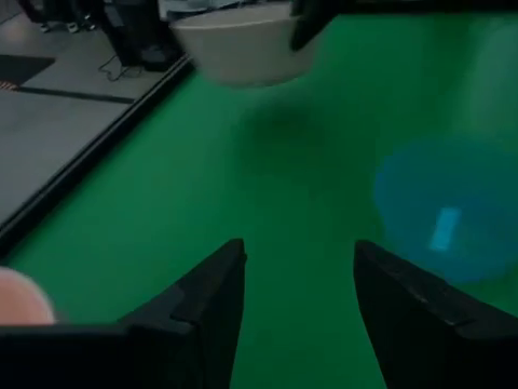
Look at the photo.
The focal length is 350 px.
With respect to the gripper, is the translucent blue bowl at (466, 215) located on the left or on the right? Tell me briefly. My answer: right.
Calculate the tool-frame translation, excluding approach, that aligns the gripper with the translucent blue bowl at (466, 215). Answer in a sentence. Move the gripper 148 mm to the right and 56 mm down.
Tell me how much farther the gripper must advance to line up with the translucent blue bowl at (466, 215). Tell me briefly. Roughly 169 mm.
